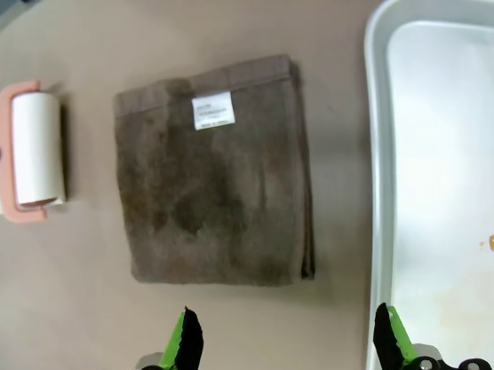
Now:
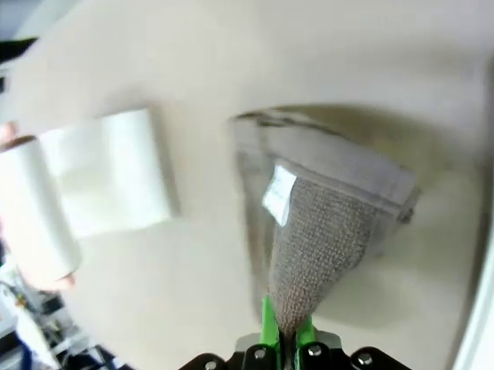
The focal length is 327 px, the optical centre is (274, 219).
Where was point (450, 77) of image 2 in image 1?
[326, 40]
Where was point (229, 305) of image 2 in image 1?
[135, 290]
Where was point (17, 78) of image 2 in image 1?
out of view
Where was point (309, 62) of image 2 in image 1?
[212, 41]
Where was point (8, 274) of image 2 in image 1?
out of view
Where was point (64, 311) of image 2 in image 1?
out of view
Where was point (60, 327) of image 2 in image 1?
out of view
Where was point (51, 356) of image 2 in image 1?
out of view
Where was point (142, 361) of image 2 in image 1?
out of view
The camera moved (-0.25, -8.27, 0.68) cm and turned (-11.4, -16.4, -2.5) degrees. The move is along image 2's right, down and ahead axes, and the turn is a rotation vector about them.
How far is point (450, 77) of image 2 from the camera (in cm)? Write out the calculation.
Same point in image 1: (326, 40)
Lens distortion: too large to triangulate
Estimated depth ≈ 15.3 cm
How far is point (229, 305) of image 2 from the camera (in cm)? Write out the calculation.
Same point in image 1: (135, 290)
Lens distortion: too large to triangulate
Estimated depth ≈ 31.4 cm
